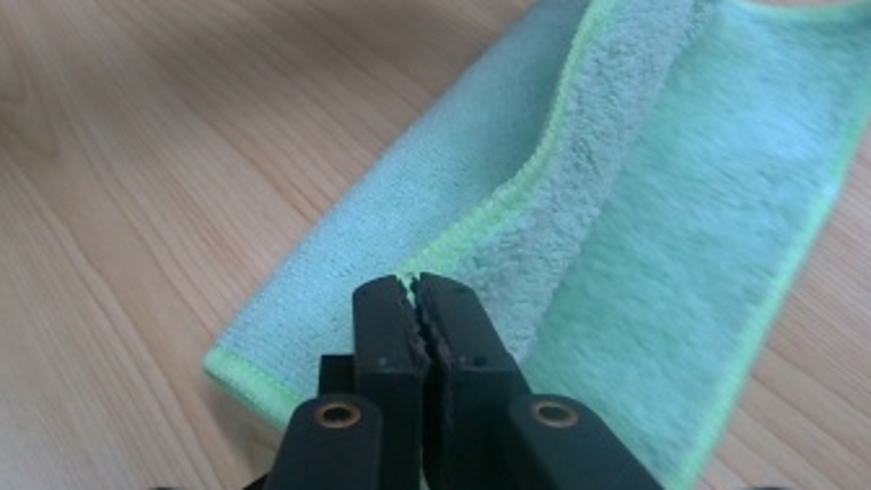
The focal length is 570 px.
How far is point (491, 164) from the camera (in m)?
0.197
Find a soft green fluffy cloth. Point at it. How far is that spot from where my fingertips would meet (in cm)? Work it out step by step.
Where the fingertips would meet: pixel (403, 322), depth ≈ 11.2 cm
Soft green fluffy cloth: pixel (610, 182), depth ≈ 18.1 cm
Ahead = object depth - fingertip depth = 18.1 - 11.2 = 6.9 cm
Right of the fingertips ≈ 7.2 cm
Down from the fingertips ≈ -4.1 cm
Straight-line distance = √(ahead² + right² + down²) = √(6.9² + 7.2² + (-4.1)²) = 10.8 cm
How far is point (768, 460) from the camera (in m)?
0.149
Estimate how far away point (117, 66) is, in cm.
24.5
